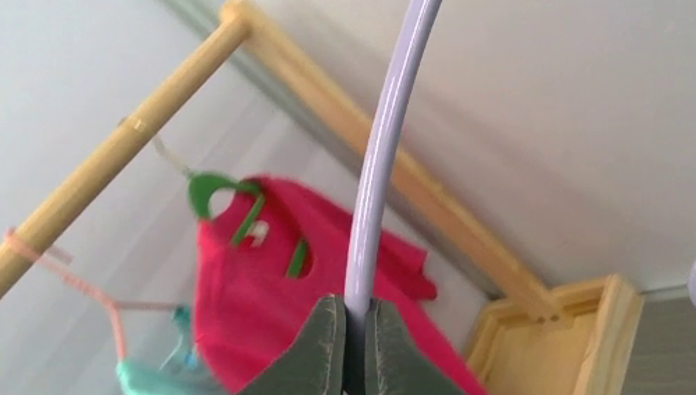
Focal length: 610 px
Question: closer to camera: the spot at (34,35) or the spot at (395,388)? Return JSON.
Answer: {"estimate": "spot at (395,388)"}

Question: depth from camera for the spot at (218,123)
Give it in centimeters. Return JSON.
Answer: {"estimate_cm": 74.9}

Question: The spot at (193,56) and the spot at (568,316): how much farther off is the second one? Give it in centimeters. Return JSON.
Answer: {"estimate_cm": 14.8}

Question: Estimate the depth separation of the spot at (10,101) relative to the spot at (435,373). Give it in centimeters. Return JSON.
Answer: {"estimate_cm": 54.3}

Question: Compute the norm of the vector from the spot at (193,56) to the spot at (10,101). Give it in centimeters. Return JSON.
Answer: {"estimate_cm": 19.9}

